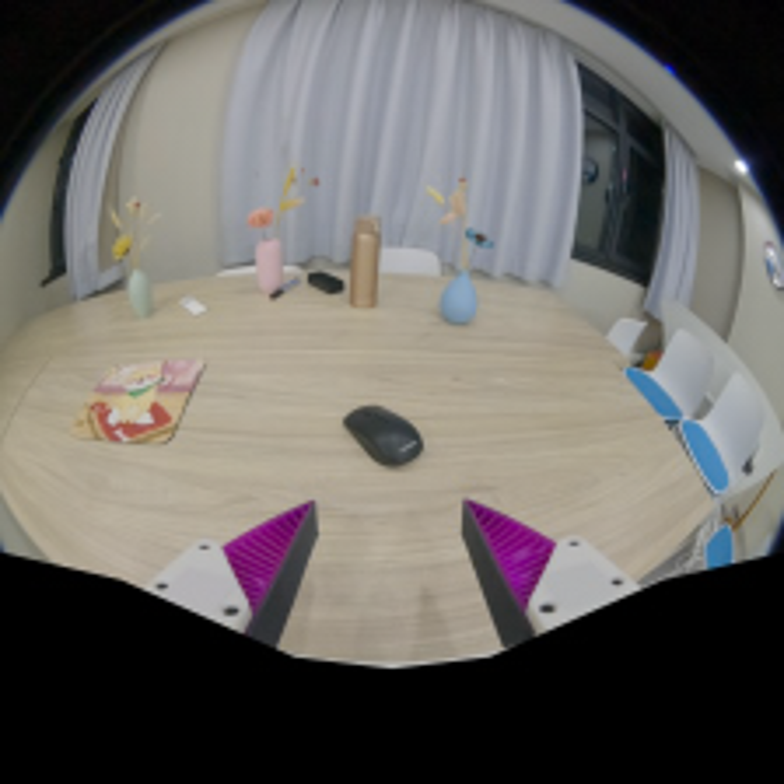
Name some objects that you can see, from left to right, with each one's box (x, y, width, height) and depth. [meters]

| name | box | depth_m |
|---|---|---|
| artificial flower | [248, 206, 25, 22] | 0.588 |
| pink vase | [256, 238, 28, 56] | 0.670 |
| black case | [308, 273, 35, 21] | 0.751 |
| black computer mouse | [343, 406, 81, 60] | 0.351 |
| brown bottle | [350, 217, 32, 91] | 0.589 |
| white chair | [378, 248, 63, 28] | 1.272 |
| blue vase | [441, 270, 35, 56] | 0.634 |
| white chair | [606, 318, 42, 42] | 1.164 |

